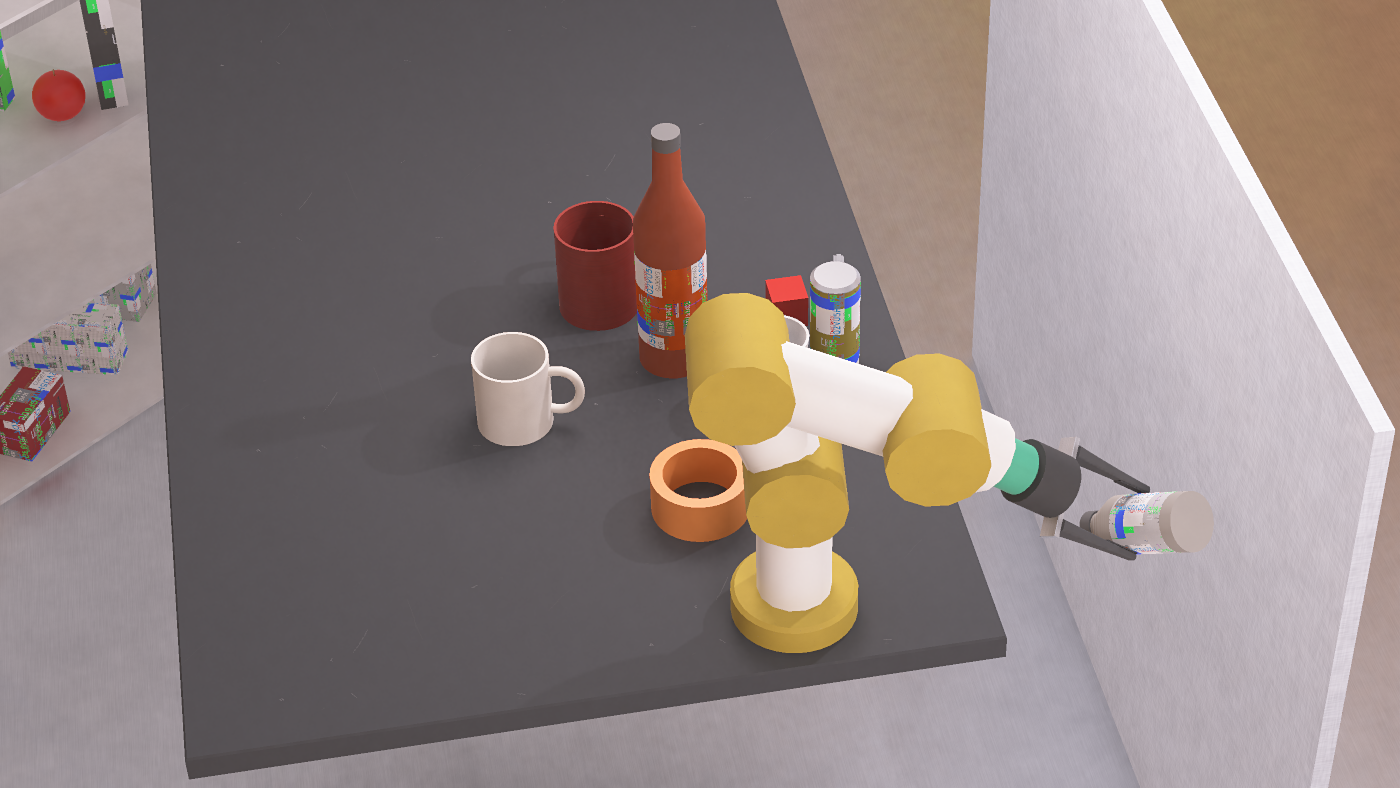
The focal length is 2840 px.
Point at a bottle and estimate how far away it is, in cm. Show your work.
Position in the image: (1154, 522)
Opposite edges: (1145, 493), (1147, 553)
Span in pixels = sqrt((1147 - 1145)^2 + (553 - 493)^2) = 60 px
Real span ≈ 5.7 cm
Distance from the camera = focal length * real span / span in pixels = 2840 * 5.7 / 60 = 269.8 cm
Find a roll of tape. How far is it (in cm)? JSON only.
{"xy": [698, 512], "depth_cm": 284.5}
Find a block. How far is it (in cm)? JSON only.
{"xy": [789, 297], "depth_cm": 309.7}
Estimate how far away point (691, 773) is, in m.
3.725
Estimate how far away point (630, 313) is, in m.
3.130
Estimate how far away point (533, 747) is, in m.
3.765
